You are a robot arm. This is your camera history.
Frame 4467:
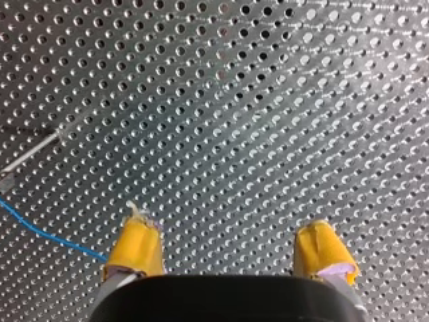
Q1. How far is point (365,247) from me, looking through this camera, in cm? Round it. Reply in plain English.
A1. It's about 45 centimeters away.

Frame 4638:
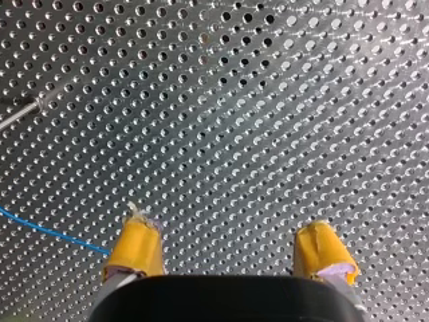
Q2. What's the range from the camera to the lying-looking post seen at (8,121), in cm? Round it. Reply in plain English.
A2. 39 centimeters.

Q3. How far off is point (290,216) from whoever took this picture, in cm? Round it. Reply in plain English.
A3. 45 centimeters from the camera.

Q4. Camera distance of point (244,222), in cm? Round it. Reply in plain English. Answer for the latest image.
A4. Roughly 46 centimeters.

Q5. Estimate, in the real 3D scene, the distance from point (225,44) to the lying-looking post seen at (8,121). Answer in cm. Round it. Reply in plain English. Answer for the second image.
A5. Roughly 22 centimeters in a straight line.

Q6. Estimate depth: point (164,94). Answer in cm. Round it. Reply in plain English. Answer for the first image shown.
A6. Roughly 41 centimeters from the viewpoint.

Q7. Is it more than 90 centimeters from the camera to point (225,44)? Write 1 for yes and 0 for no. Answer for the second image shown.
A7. 0

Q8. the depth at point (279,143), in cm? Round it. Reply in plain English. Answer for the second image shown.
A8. The camera is 42 centimeters from point (279,143).

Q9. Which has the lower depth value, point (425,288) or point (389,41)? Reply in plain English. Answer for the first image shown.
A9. Point (389,41) is nearer.

